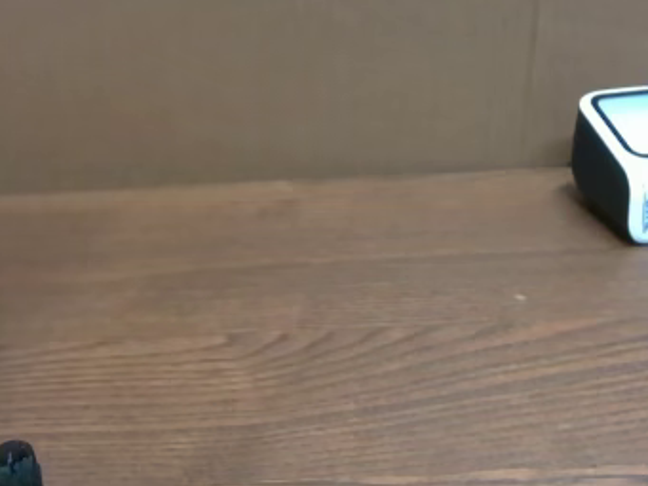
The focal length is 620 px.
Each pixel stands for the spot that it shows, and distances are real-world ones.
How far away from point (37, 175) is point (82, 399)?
0.37 meters

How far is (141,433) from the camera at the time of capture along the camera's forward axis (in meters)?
0.34

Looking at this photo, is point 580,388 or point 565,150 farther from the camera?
point 565,150

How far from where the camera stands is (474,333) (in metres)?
0.39

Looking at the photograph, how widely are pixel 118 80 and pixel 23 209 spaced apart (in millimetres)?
154

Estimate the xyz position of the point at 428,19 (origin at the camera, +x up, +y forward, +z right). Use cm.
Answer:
(20.1, 55.7, 9.5)

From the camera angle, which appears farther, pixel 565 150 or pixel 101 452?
pixel 565 150

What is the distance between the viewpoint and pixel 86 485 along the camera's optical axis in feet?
1.03

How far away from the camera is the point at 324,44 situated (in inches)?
22.59

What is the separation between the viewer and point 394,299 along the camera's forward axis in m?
0.43

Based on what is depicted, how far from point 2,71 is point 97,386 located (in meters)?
0.38

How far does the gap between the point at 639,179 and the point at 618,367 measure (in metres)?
0.17

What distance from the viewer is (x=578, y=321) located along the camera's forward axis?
0.39m

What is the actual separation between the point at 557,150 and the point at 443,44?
0.525 ft

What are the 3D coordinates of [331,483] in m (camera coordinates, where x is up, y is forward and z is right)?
(-0.117, 0.298, 0.004)

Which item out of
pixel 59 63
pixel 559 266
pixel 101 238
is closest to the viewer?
pixel 559 266

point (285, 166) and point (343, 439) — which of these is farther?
point (285, 166)

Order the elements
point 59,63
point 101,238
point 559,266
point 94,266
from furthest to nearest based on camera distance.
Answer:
point 59,63 → point 101,238 → point 94,266 → point 559,266

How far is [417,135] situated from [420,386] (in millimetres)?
326

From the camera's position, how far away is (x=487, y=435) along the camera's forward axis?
31.4cm

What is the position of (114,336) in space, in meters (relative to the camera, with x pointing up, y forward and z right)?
(-0.063, 0.417, -0.138)

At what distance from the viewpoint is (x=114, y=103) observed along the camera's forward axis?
2.019 feet

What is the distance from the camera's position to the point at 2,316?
0.45 meters
